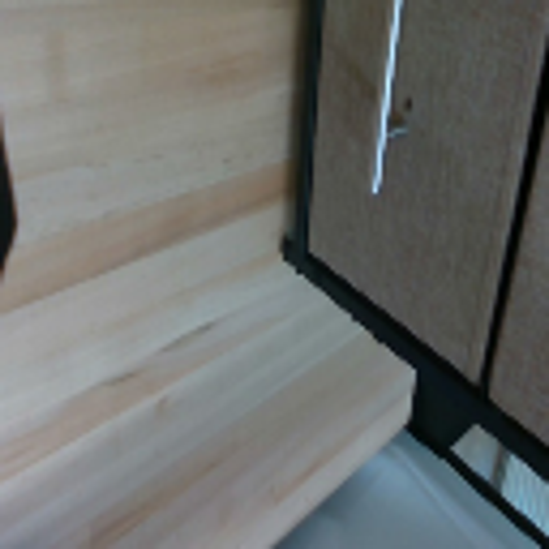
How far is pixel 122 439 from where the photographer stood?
499 millimetres

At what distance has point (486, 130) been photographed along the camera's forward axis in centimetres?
39.2

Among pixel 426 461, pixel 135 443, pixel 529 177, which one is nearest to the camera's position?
pixel 529 177

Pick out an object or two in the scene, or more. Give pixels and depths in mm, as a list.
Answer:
- pale handle (383, 113): 444 mm

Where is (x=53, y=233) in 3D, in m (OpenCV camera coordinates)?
(-0.167, -0.022, 0.401)

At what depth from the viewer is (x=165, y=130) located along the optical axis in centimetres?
44.0

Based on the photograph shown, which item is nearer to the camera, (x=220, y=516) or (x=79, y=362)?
(x=79, y=362)

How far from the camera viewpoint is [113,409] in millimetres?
483

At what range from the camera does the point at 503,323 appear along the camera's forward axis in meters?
0.405

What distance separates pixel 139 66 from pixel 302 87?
0.587 ft

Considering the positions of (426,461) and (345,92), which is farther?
(426,461)

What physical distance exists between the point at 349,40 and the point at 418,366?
224 millimetres

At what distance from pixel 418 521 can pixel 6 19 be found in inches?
30.97

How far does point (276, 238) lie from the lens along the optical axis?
22.24 inches

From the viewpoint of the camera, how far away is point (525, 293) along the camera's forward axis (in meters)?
0.387

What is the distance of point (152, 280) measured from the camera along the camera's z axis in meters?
0.473

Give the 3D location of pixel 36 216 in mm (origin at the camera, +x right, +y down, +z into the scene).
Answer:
(-174, -31, 389)

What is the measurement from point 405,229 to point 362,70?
0.364 feet
